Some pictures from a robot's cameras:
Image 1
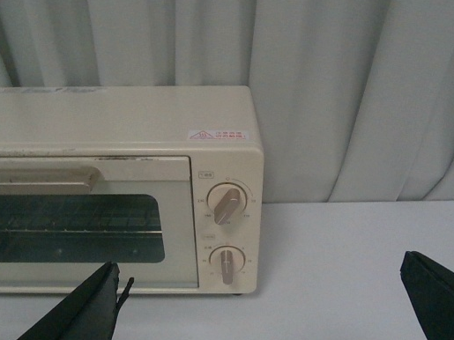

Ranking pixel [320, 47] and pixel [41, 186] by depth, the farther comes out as pixel [320, 47].
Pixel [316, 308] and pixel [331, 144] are 0.242 m apart.
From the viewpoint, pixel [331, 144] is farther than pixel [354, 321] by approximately 0.143 m.
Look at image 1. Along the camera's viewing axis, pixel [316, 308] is 0.403 m out.
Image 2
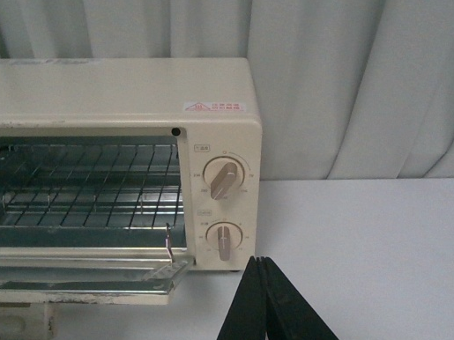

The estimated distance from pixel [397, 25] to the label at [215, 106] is 0.260 m.
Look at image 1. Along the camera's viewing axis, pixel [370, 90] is 0.465 m out.
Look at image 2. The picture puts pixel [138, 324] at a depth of 0.354 m.
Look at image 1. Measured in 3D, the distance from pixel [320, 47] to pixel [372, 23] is 0.068 m.
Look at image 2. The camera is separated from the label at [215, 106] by 0.311 m.
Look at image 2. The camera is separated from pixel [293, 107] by 0.504 m.
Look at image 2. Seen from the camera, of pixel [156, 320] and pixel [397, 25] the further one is pixel [397, 25].
